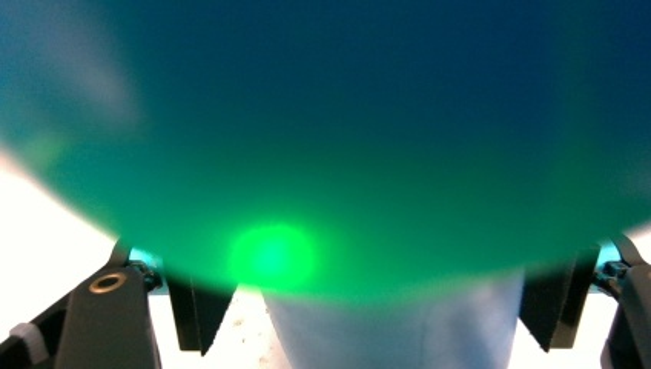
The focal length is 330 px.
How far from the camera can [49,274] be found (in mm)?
198

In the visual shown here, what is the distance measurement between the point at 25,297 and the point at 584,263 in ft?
0.857

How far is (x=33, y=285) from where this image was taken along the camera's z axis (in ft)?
0.640

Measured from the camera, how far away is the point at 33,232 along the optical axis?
0.740 ft

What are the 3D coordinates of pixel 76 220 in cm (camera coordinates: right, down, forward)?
(-17.1, 2.5, 22.7)

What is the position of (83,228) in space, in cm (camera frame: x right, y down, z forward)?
(-16.1, 2.9, 22.0)

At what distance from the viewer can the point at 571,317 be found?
0.074 metres

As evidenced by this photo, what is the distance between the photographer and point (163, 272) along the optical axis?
0.249 ft

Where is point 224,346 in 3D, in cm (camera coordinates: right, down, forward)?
(-4.6, 7.5, 15.3)

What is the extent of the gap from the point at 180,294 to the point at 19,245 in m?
0.223

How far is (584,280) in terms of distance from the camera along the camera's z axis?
0.072m

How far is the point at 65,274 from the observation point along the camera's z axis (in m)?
0.196

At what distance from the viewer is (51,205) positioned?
0.797 feet

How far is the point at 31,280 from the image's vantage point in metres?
0.198
